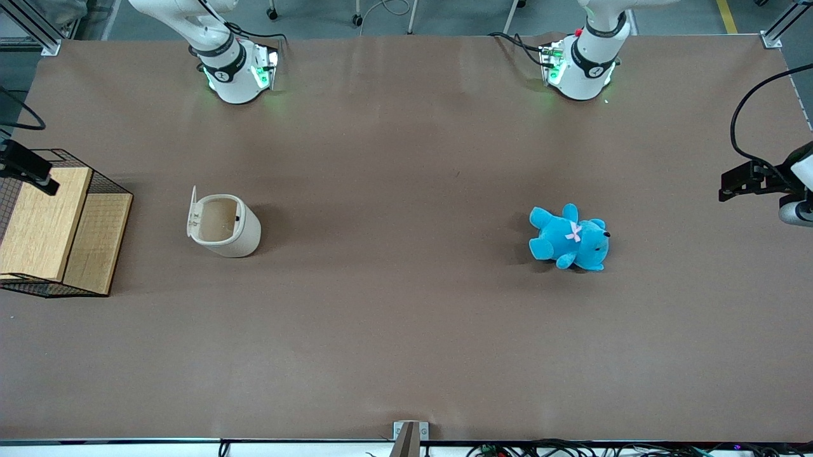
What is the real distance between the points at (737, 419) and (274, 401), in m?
1.068
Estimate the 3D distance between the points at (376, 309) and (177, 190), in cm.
66.9
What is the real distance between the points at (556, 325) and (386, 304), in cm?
42.5
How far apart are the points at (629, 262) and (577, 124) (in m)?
0.432
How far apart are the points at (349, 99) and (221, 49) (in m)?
0.368
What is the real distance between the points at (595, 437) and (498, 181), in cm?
67.2
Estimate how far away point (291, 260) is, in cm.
111.8
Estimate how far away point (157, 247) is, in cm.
113.2
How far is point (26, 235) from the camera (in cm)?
96.1
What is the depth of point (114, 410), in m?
0.989
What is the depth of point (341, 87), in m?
1.309
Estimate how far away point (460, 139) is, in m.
1.233
